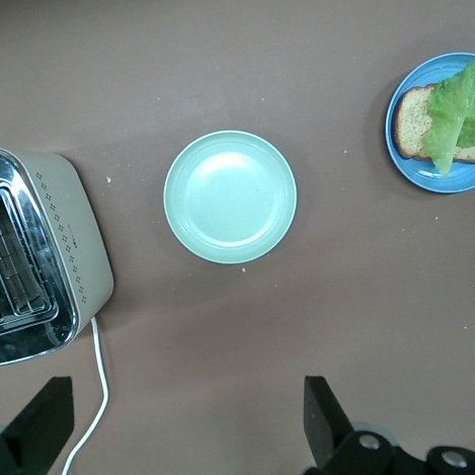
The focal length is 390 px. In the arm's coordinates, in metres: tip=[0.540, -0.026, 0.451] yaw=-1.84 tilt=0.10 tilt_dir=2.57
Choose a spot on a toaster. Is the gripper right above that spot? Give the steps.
Toaster: pixel (21, 204)
Spot straight below the gripper: (217, 222)
Error right in the image ≈ -0.211 m
Error up in the image ≈ 0.051 m
Image right, in the arm's axes = (cos(yaw), sin(yaw)) = (cos(-1.84), sin(-1.84)) = (-0.266, -0.964)
Image up, in the arm's axes = (-sin(yaw), cos(yaw)) = (0.964, -0.266)
Move = error right × image right + error up × image up = -0.211 × (-0.266, -0.964) + 0.051 × (0.964, -0.266) = (0.105, 0.190) m
Target = tip + move = (0.540, -0.026) + (0.105, 0.190) = (0.645, 0.164) m
Length of the move = √(0.105² + 0.190²) = 0.217 m
Lined up (within 0.02 m)? 0.217 ≥ 0.02, so no
